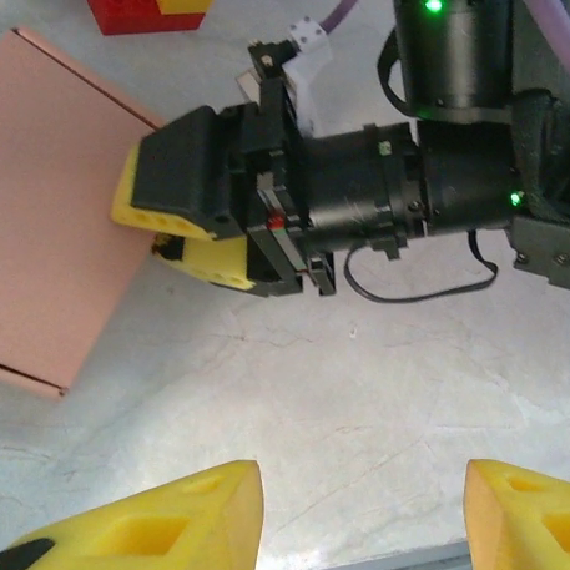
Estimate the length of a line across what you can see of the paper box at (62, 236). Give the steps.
Actual span ≈ 16.7 cm
Edge pixels: (62, 54), (62, 393)
Apparent span = 393 - 54 = 339 px
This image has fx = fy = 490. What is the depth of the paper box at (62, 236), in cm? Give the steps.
Distance from the camera = focal length × actual span / apparent span = 490 × 16.7 / 339 = 24.1 cm
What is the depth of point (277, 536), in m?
0.31
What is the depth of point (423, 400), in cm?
40.3
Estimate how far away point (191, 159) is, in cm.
21.1
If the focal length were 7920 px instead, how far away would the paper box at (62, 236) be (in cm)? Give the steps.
Distance from the camera = focal length × actual span / apparent span = 7920 × 16.7 / 339 = 390.2 cm
